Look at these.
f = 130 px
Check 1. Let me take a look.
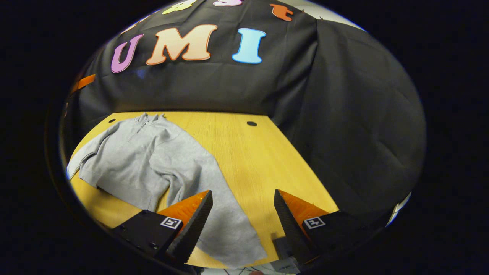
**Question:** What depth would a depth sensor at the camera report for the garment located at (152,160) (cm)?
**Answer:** 25.8

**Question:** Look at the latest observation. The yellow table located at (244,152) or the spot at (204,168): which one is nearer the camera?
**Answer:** spot at (204,168)

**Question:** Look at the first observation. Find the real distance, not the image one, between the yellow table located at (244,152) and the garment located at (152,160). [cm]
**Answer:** 29.0

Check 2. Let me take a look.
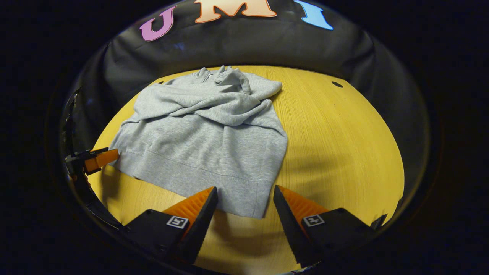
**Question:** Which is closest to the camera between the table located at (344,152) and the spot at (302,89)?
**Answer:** table located at (344,152)

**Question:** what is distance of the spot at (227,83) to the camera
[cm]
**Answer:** 22.5

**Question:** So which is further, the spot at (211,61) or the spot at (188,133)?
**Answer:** spot at (211,61)

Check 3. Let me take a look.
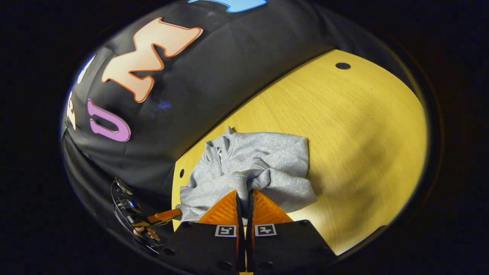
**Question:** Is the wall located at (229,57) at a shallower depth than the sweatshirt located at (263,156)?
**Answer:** nope

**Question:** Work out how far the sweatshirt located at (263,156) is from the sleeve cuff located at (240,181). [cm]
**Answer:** 13.4

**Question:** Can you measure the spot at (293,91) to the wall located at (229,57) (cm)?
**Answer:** 23.8

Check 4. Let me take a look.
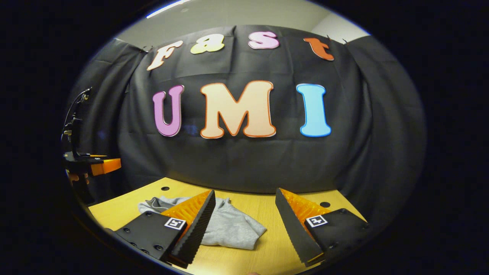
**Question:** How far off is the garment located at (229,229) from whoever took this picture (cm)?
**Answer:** 30.2

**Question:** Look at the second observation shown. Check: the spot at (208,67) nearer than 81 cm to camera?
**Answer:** yep

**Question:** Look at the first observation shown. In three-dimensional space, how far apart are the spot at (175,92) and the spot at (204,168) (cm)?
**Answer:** 54.2

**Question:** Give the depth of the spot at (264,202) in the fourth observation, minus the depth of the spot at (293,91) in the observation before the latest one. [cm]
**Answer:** 17.9

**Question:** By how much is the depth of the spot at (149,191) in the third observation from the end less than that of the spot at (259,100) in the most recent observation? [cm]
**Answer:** 42.6

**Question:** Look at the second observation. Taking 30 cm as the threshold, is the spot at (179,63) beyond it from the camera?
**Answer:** yep

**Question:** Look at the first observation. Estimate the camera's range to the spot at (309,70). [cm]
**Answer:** 62.9

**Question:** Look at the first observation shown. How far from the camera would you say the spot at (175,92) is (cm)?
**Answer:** 55.7

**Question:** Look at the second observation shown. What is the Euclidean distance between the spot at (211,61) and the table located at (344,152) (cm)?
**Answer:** 65.1

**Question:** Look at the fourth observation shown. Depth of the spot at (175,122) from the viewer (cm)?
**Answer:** 57.7

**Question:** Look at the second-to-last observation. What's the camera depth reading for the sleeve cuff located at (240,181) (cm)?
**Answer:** 13.7

